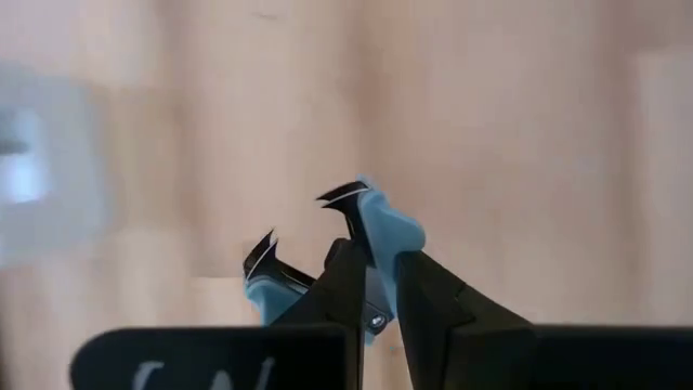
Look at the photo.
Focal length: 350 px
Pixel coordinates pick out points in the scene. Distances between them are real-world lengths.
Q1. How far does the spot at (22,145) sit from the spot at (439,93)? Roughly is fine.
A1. Approximately 26 centimetres.

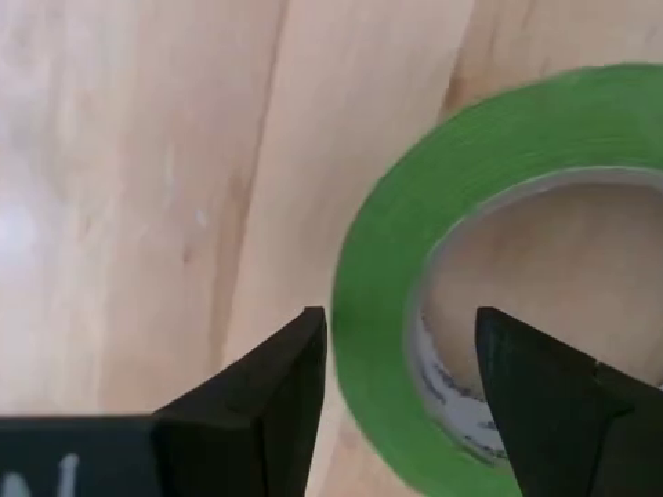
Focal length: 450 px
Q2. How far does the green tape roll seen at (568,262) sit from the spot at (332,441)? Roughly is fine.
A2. Approximately 10 centimetres.

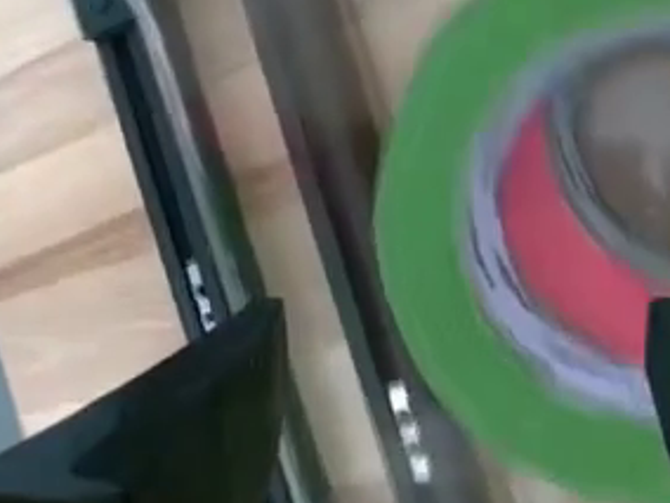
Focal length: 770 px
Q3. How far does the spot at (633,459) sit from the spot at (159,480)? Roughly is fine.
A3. Approximately 12 centimetres.

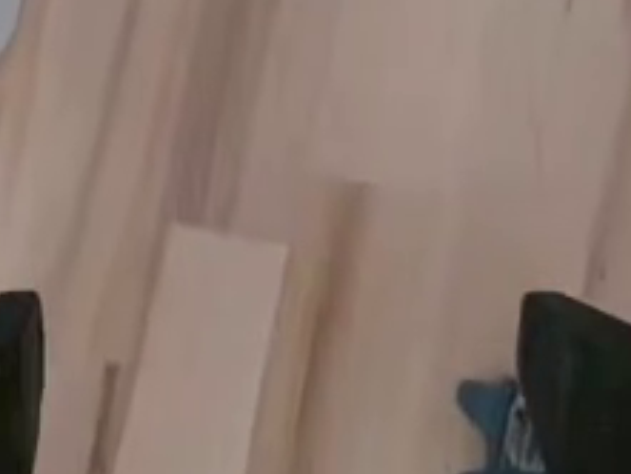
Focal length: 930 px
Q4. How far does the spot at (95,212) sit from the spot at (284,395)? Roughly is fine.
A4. Approximately 9 centimetres.

